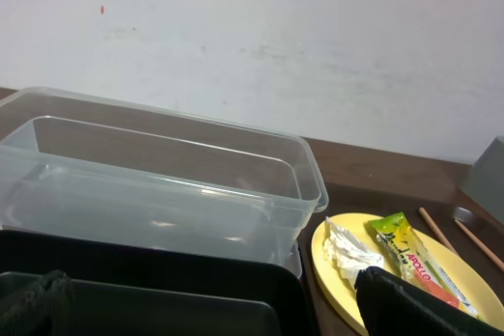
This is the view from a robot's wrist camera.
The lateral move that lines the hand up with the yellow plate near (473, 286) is 26.9 centimetres right.
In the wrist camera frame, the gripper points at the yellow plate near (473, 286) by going down.
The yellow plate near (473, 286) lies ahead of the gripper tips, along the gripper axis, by 16.7 centimetres.
